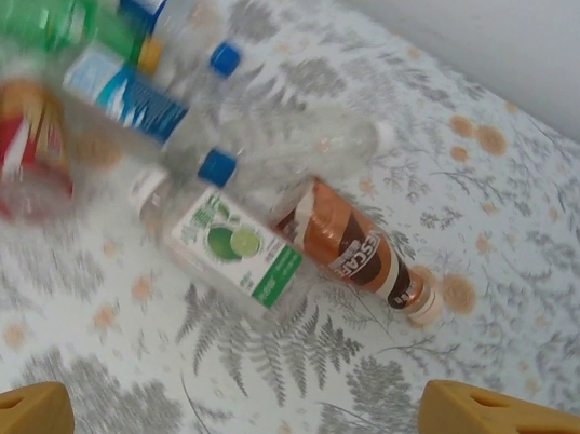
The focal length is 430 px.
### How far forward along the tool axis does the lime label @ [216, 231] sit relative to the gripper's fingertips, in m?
0.225 m

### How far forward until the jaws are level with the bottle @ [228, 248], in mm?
219 mm

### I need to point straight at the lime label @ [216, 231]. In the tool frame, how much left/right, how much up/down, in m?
0.021 m left / 0.060 m down

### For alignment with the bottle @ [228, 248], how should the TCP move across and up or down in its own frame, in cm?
1.2 cm left / 7.1 cm down

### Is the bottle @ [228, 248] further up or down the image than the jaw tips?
up

